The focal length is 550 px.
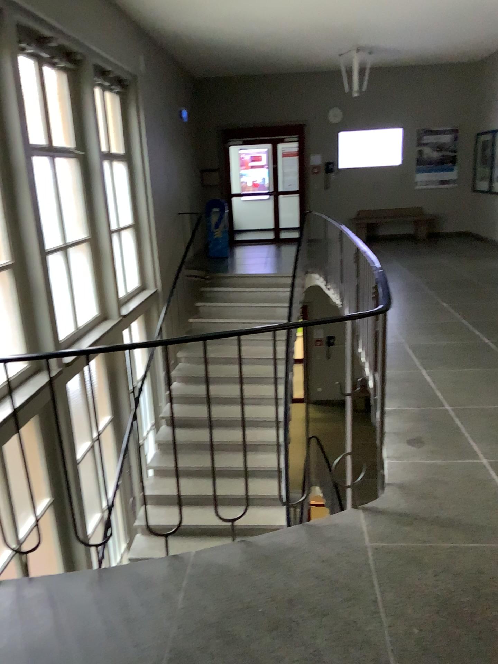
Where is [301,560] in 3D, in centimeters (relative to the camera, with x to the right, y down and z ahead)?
(21, 93, 218)

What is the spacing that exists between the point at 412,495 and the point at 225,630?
1140 millimetres

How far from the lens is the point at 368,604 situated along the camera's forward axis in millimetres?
1944

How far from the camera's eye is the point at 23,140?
13.5 ft

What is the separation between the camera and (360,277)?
4262 millimetres

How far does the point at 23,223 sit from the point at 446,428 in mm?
3378

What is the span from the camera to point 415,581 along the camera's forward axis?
6.70 feet

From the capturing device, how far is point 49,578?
2131 millimetres

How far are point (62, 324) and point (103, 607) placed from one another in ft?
10.3

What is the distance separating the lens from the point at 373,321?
11.3 feet

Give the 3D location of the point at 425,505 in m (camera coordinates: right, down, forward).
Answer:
(0.81, 0.82, 2.49)

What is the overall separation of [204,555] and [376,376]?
166 cm

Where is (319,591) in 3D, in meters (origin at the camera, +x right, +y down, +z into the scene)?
(0.26, 0.98, 2.01)

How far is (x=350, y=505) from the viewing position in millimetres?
2508

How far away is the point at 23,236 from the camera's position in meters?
4.26

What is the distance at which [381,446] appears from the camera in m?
3.06
